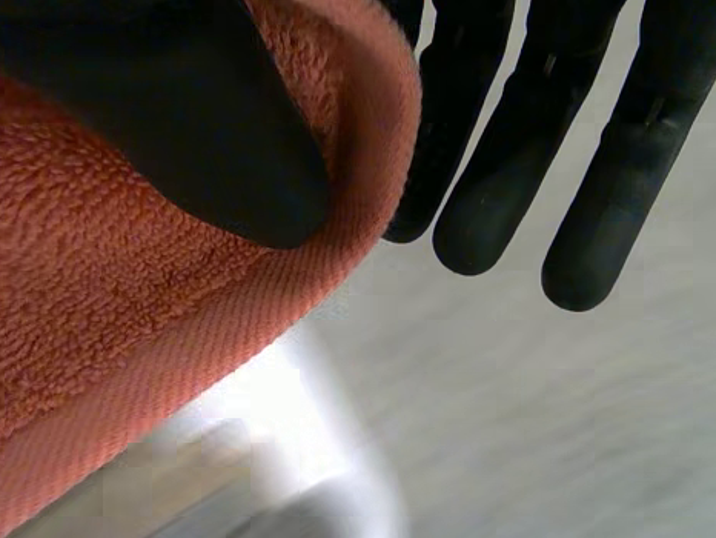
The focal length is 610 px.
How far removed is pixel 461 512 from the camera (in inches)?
23.64

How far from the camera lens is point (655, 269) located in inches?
20.40

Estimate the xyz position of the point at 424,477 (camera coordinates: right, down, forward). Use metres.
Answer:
(0.068, 0.211, 0.603)

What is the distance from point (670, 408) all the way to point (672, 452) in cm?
4.5

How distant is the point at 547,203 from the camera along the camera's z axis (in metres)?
0.51

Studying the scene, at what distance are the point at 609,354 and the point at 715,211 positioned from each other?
153mm

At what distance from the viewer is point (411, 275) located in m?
0.56

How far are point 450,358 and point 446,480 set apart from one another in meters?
0.13

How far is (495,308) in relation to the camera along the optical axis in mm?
550

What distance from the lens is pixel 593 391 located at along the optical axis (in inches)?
21.59

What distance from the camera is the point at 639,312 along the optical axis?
527 mm

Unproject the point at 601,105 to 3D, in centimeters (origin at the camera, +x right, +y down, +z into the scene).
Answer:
(20.0, -13.4, 48.9)

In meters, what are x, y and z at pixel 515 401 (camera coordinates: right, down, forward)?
(0.150, 0.127, 0.566)

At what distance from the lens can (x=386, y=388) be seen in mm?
593

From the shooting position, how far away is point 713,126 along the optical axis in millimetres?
488

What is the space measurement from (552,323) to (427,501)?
225mm
